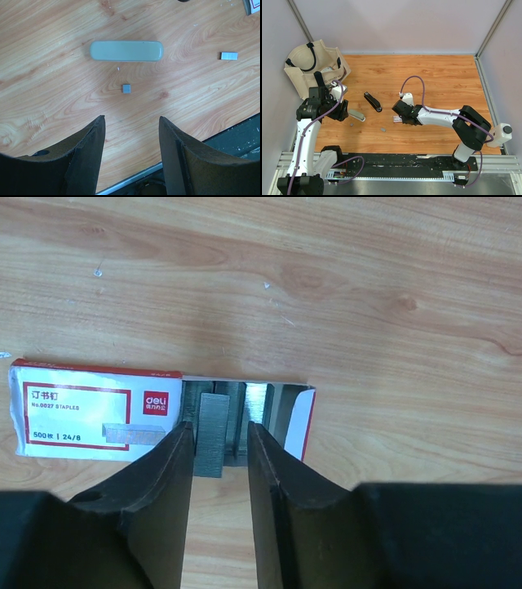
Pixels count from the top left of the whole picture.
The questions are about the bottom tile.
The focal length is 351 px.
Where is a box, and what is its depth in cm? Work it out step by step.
Position in the image: (82, 412)
Opposite edges: (11, 406), (309, 431)
Size in the image = √((309 - 11)² + (431 - 406)²) = 299 px
Physical size ≈ 12.7 cm
Distance = focal length × physical size / size in the image = 351 × 12.7 / 299 = 14.9 cm
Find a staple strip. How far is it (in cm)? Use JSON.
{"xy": [211, 443], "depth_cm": 15.4}
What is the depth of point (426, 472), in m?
0.177
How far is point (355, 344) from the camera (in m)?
0.157
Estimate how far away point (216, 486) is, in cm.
16.9
